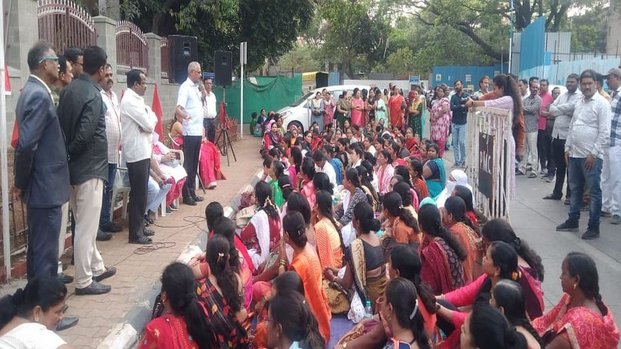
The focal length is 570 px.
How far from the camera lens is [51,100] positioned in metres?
3.91

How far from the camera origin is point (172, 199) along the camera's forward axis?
745 cm

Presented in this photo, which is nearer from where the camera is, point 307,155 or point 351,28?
point 307,155

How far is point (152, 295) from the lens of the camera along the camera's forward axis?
4.70 metres

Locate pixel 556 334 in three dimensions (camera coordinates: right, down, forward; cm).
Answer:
(122, 80, 284)

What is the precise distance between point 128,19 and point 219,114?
347 cm

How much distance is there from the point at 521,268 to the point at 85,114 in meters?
3.25

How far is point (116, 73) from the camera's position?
10.1 metres

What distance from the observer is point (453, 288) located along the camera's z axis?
12.4 ft

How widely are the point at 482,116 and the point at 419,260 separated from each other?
4.05 metres

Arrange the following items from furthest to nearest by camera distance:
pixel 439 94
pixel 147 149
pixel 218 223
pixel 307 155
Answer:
pixel 439 94
pixel 307 155
pixel 147 149
pixel 218 223

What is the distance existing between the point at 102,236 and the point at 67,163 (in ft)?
7.11

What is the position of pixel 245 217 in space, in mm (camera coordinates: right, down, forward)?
(-709, 476, 6273)

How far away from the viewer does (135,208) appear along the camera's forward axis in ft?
19.0

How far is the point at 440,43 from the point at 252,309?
1364 inches

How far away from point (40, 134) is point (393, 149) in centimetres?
523

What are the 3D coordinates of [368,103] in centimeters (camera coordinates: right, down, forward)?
(156, -190, 1535)

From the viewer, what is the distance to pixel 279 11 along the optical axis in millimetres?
17438

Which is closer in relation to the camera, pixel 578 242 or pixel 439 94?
pixel 578 242

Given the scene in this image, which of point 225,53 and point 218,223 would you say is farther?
point 225,53

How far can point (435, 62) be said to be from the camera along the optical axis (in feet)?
120

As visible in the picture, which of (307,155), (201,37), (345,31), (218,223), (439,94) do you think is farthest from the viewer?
(345,31)

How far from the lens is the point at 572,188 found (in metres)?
6.68
